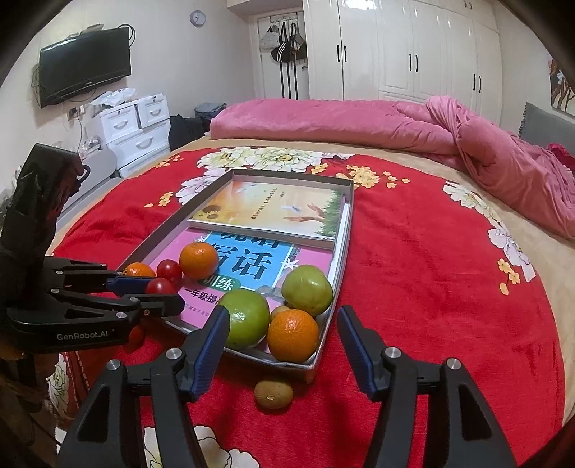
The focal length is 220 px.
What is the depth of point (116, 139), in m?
0.927
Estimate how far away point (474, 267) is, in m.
0.195
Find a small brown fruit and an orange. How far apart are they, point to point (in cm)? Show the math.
Small brown fruit: pixel (272, 394), depth ≈ 12.4 cm
Orange: pixel (292, 332), depth ≈ 13.3 cm
Gap in the image plane ≈ 4.5 cm
Depth gap = 13.3 - 12.4 = 0.9 cm
Distance = sqrt(gap in the image plane^2 + depth gap^2) = sqrt(4.5^2 + 0.9^2) = 4.6 cm
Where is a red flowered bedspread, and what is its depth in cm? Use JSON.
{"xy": [438, 275], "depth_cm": 20.2}
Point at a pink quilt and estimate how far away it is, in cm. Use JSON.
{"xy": [380, 124], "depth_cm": 56.6}
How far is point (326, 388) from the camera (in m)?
0.135
